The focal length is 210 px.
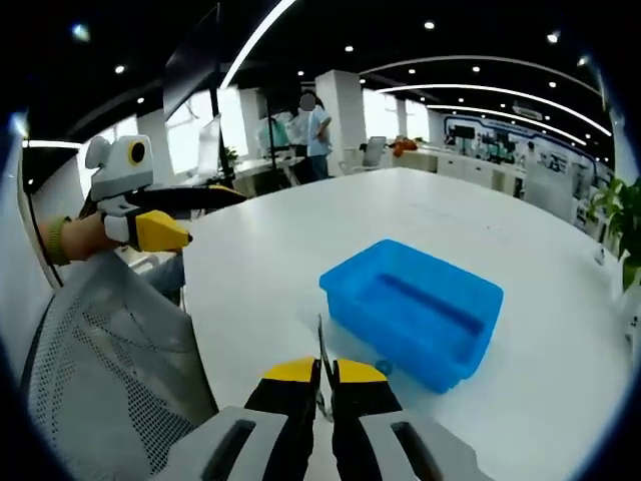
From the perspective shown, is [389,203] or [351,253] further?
[389,203]

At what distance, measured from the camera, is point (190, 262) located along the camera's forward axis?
36.7 cm

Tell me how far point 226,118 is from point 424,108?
536.4cm

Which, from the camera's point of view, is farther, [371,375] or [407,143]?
[407,143]

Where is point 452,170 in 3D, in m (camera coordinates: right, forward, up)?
(1.549, 2.051, 1.015)

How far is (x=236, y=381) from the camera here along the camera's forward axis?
16.5 centimetres

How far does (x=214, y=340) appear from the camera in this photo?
208 mm

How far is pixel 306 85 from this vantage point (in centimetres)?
343.5

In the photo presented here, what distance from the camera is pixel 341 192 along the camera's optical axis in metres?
0.67

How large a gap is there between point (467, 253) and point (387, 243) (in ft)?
0.61

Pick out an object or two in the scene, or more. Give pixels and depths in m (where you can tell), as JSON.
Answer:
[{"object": "container", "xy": [416, 306], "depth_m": 0.230}, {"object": "mesh chair", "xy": [111, 351]}]

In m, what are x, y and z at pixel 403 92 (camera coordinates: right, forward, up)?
(2.110, 4.060, 4.295)

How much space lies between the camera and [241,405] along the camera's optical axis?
0.14 meters

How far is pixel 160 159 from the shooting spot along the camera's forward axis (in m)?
2.70

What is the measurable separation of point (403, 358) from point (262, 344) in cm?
14.1

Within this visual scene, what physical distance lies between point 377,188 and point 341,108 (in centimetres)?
341.1

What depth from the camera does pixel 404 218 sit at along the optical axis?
0.46 m
